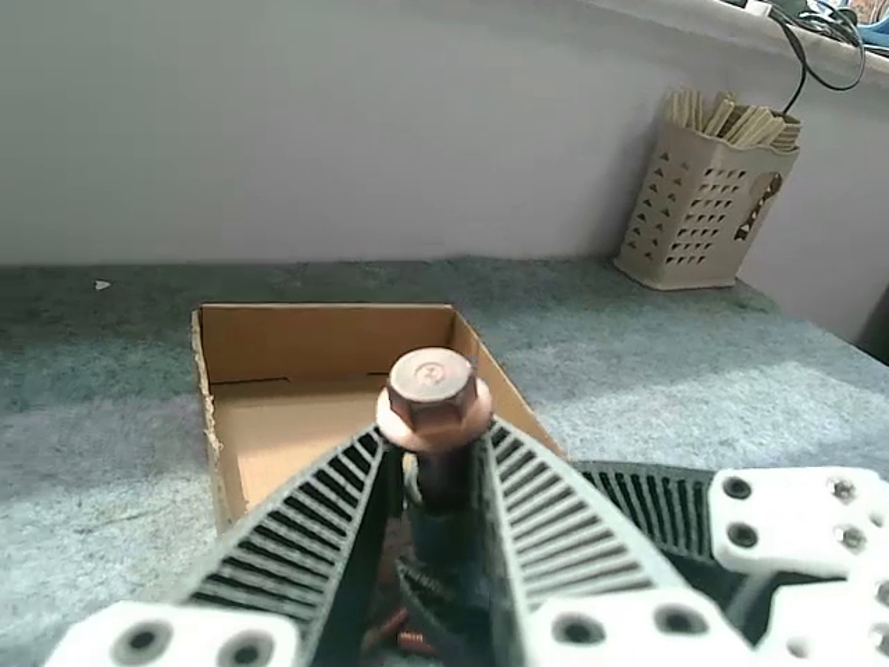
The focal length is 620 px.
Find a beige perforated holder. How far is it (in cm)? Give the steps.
Location: (709, 182)
Edges: (677, 287), (729, 143)
Size in the image = sqrt((729 - 677)^2 + (287 - 143)^2) = 153 px
Real size ≈ 15.0 cm
Distance from the camera = focal length * real size / size in the image = 620 * 15.0 / 153 = 60.8 cm
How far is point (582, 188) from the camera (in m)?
0.63
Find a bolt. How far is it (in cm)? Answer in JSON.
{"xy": [434, 396], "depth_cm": 11.1}
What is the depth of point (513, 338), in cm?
49.5
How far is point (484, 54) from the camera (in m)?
0.50
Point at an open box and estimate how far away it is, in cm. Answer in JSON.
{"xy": [335, 324], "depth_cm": 37.1}
